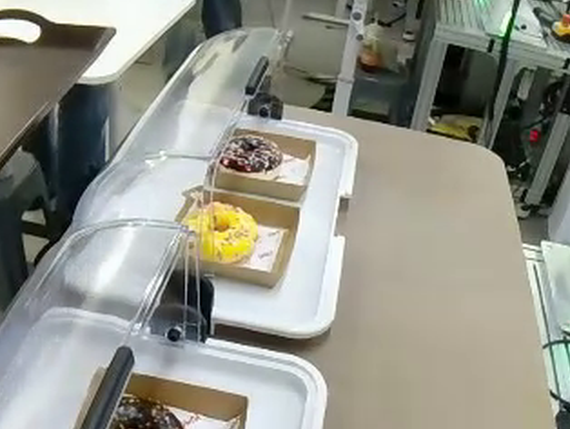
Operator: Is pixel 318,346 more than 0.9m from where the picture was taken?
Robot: No.
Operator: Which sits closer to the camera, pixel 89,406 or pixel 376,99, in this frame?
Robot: Pixel 89,406.
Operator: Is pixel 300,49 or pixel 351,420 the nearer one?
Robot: Pixel 351,420.
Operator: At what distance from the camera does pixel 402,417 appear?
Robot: 0.623m.
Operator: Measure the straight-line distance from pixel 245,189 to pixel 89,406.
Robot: 0.539m.
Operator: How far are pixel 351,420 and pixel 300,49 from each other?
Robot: 3.589m.
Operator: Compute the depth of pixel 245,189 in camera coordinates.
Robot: 0.875m.
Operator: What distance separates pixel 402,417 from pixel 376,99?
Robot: 2.293m.
